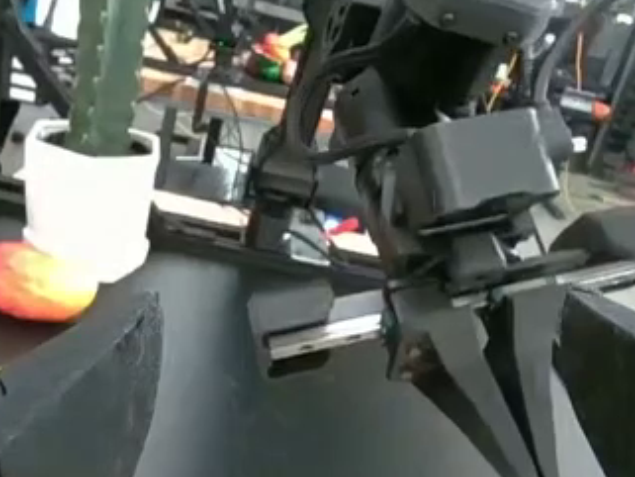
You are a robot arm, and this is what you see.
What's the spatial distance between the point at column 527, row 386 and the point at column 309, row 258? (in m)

Approximately 0.578 meters

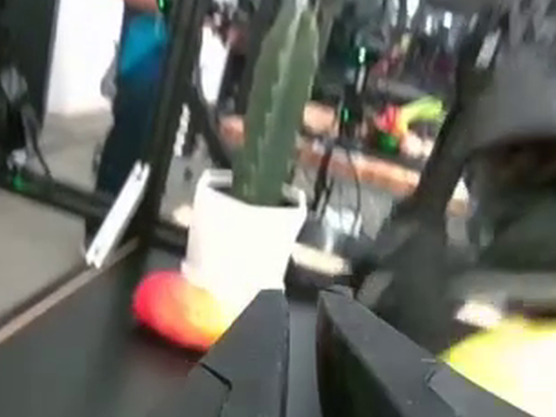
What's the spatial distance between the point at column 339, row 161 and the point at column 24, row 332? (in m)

Approximately 1.247 meters

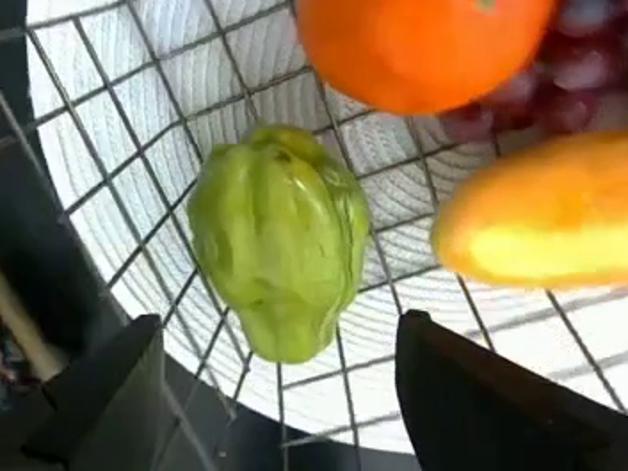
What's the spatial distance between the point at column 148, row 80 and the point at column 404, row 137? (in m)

Approximately 0.109 meters

